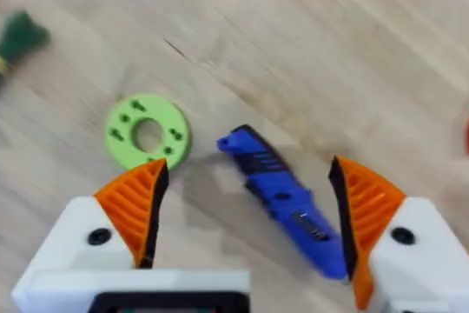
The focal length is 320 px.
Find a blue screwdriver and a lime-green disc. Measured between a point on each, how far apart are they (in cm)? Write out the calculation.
Blue screwdriver: at (287, 209), depth ≈ 34.4 cm
Lime-green disc: at (147, 131), depth ≈ 36.6 cm
Gap across the image ≈ 18.0 cm
Depth gap = 36.6 - 34.4 = 2.2 cm
Straight-line distance = √(gap across the image² + depth gap²) = √(18.0² + 2.2²) = 18.1 cm
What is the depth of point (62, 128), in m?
0.36
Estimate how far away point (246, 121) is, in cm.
38.0
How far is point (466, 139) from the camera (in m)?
0.41
